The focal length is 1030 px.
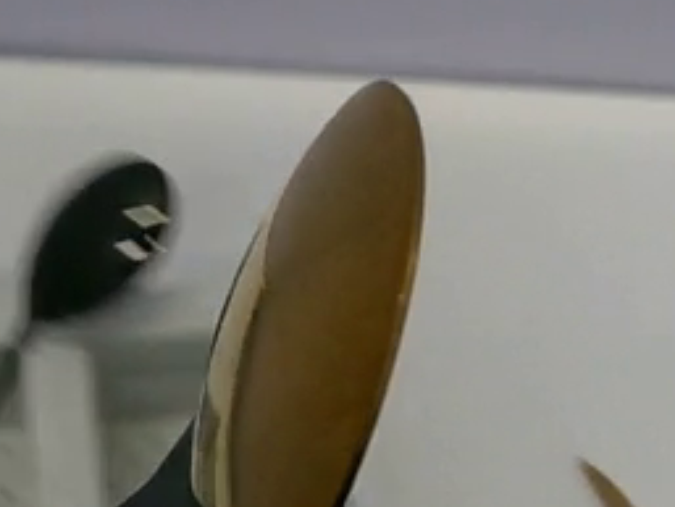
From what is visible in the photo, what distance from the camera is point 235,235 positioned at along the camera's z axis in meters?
0.473

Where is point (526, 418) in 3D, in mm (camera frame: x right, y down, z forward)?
(87, 77, 476)

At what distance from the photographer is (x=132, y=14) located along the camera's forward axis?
465mm

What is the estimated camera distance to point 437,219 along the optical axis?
504 millimetres

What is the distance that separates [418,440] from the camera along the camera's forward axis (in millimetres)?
458

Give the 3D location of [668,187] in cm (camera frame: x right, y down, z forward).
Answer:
(17.3, -3.4, 54.8)

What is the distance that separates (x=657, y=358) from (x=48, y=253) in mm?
326

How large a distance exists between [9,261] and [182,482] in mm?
357

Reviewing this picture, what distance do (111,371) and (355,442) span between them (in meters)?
0.238

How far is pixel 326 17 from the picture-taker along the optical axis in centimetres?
48.2

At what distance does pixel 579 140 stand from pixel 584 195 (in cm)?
3.2

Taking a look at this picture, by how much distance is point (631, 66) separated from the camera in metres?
0.548

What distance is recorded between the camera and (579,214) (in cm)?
52.6

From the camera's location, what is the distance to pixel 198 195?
47.6 cm

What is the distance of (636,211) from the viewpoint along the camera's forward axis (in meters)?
0.536

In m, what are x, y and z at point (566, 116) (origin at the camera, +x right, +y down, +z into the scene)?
(0.119, -0.071, 0.548)

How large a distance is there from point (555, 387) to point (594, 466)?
40mm
